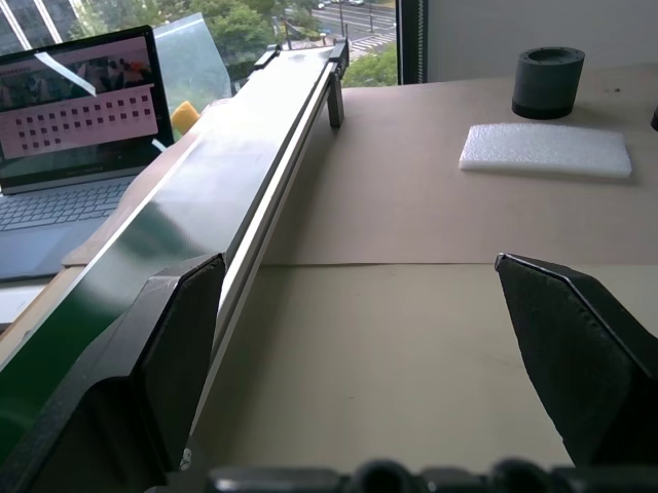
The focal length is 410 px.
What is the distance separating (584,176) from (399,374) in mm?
252

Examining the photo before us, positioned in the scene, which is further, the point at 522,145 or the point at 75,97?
the point at 75,97

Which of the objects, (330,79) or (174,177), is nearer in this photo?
(174,177)

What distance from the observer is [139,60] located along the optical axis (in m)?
0.583

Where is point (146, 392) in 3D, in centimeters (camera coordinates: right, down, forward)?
(-2.7, 2.2, 6.1)

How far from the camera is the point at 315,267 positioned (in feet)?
0.990

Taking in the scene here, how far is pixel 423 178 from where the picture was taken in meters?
0.378

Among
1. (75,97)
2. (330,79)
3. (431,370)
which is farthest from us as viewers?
(75,97)

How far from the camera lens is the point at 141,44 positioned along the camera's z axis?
576 millimetres

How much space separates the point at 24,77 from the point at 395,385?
0.744m

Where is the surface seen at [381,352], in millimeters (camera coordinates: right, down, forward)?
(31, 61, 235)

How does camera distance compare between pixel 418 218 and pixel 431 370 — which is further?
pixel 418 218

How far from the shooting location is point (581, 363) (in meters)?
0.072

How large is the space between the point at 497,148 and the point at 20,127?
72.7 cm

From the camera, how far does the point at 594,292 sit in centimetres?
7.4

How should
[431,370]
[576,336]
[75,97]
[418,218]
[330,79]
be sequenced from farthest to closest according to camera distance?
[75,97], [330,79], [418,218], [431,370], [576,336]

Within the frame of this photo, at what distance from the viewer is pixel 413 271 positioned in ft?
0.933

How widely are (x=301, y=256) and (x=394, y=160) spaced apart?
163 mm

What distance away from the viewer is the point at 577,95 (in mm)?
467

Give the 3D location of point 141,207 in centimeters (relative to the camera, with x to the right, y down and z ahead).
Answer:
(-12.4, -2.6, 26.7)

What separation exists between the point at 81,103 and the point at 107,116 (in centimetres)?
4.9

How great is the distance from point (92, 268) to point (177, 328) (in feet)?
0.580

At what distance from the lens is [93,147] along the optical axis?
63.0 cm
